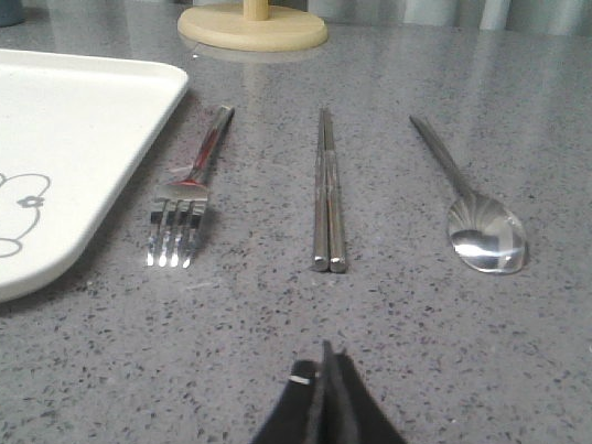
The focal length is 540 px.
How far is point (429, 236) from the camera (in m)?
0.26
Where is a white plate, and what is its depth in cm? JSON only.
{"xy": [62, 127], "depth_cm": 32.6}
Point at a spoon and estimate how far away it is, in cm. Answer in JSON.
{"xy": [486, 236], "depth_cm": 26.2}
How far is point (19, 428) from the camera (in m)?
0.16
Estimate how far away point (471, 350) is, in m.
0.20
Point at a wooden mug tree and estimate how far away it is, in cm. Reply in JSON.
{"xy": [254, 24], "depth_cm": 52.4}
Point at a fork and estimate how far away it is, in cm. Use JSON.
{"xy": [180, 201], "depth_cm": 24.5}
